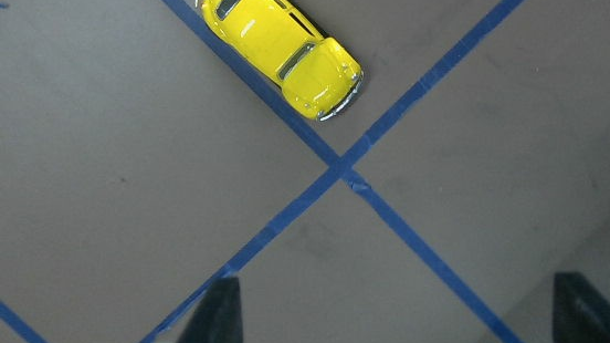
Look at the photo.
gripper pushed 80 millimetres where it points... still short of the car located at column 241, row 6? Yes.
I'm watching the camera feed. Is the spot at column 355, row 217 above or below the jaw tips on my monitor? The spot at column 355, row 217 appears above the jaw tips in the image.
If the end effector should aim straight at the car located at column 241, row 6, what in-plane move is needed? Just 78 millimetres left and 96 millimetres up.
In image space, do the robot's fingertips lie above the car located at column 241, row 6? No.
